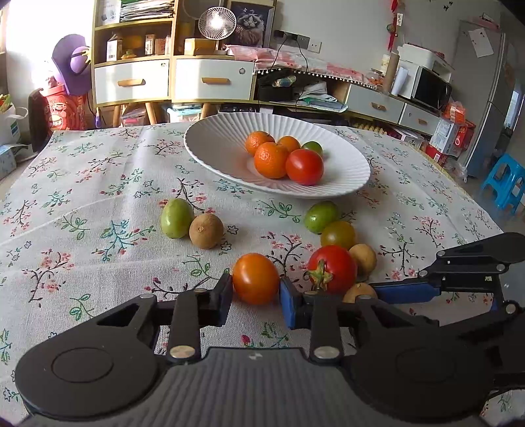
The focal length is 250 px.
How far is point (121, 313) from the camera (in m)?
0.080
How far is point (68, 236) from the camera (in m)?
0.169
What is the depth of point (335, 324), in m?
0.076
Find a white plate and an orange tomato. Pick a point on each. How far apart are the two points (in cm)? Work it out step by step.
White plate: pixel (210, 145), depth: about 26.0 cm
Orange tomato: pixel (255, 278), depth: about 14.6 cm
Offset in the image plane: about 13.1 cm
Depth offset = 26.0 - 14.6 = 11.4 cm
Distance = sqrt(offset in the image plane^2 + depth offset^2) = sqrt(13.1^2 + 11.4^2) = 17.4 cm
